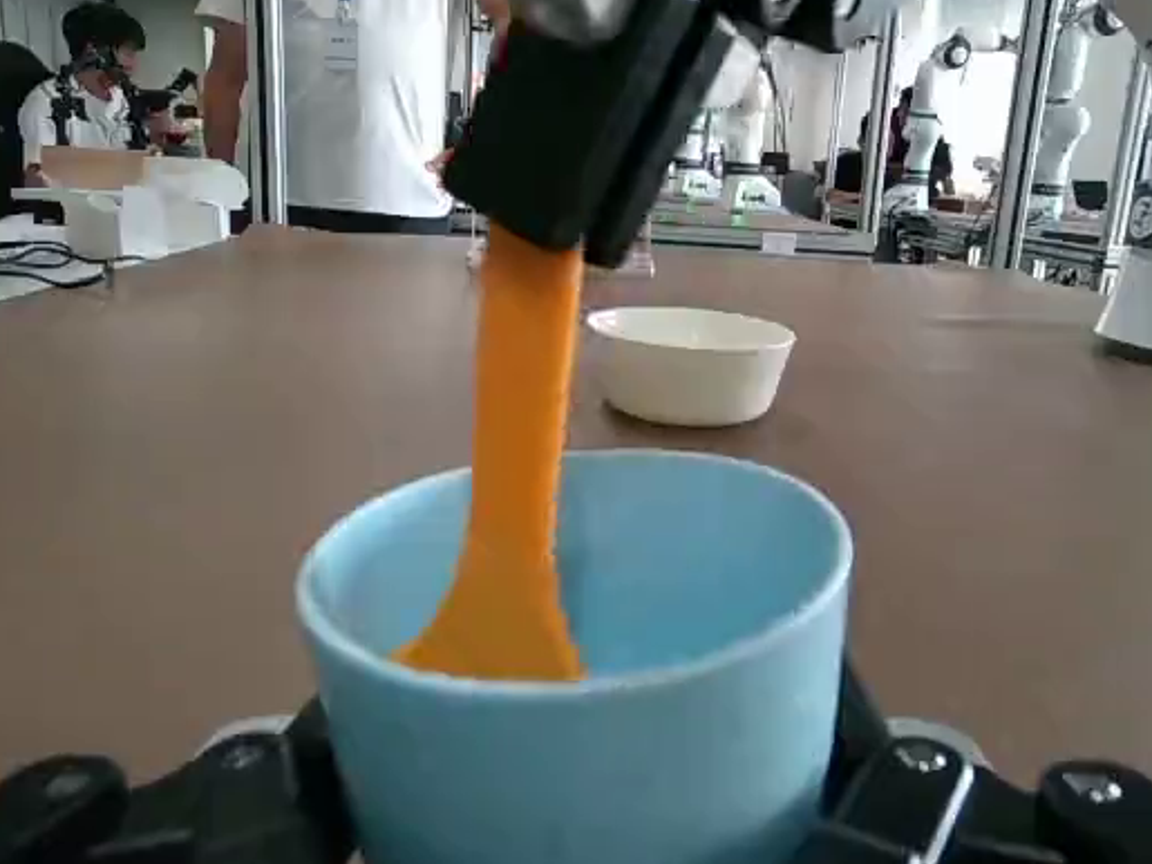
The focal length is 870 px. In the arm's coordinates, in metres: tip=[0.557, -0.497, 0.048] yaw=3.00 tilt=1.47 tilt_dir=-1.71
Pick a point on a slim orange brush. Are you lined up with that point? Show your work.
Slim orange brush: pixel (515, 471)
Going straight down, the gripper lands at: (608, 652)
Offset right in the image ≈ -0.012 m
Offset up in the image ≈ -0.032 m (measured parallel to the ground, though from here the point appears above the landing spot)
Image right, in the arm's axes = (cos(yaw), sin(yaw)) = (cos(3.00), sin(3.00)) = (-0.990, 0.141)
Image up, in the arm's axes = (-sin(yaw), cos(yaw)) = (-0.141, -0.990)
Move = offset right * image right + offset up * image up = -0.012 * (-0.990, 0.141) + (-0.032) * (-0.141, -0.990) = (0.016, 0.030) m
Goal = tip + move = (0.557, -0.497) + (0.016, 0.030) = (0.573, -0.467) m
Length of the move = sqrt(0.016^2 + 0.030^2) = 0.034 m
Lined up (within 0.02 m)? 0.034 >= 0.02, so no
